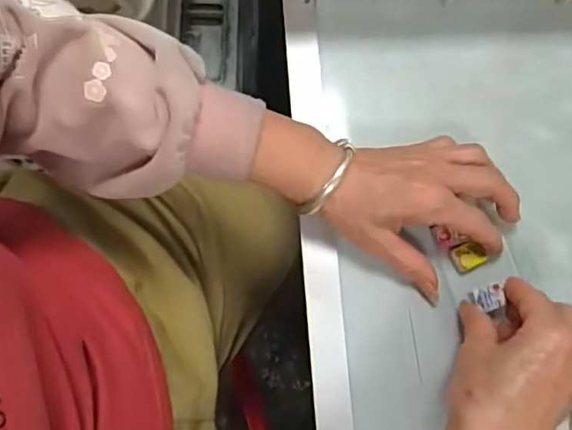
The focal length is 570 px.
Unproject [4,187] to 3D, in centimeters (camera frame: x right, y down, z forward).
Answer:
(-20.9, -2.0, 43.4)

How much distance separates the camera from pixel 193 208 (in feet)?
1.625

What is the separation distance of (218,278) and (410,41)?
259 mm

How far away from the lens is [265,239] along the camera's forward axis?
1.761 ft

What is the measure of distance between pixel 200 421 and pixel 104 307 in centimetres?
12.0

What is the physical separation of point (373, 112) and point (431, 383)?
19.9cm

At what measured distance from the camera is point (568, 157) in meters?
0.414

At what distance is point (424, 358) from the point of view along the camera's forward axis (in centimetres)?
38.1

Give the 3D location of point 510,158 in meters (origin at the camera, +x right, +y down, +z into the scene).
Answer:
(0.168, -0.042, 0.414)

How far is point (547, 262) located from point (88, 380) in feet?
1.028

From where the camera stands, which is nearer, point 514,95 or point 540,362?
point 540,362

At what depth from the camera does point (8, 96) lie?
30.0cm

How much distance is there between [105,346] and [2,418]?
0.403 ft

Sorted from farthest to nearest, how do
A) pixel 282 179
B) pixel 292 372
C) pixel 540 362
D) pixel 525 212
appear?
pixel 292 372
pixel 525 212
pixel 282 179
pixel 540 362

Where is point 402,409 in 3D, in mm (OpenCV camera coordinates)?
(78, 130, 372)

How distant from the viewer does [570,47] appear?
0.439 metres

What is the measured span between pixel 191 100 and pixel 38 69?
0.253ft

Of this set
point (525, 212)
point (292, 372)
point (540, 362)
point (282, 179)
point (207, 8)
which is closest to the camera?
point (540, 362)

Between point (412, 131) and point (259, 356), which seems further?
point (259, 356)

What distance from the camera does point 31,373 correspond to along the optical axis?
262 millimetres

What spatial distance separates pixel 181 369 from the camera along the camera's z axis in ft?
1.355

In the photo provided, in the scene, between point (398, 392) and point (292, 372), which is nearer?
point (398, 392)

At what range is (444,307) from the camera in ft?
1.267
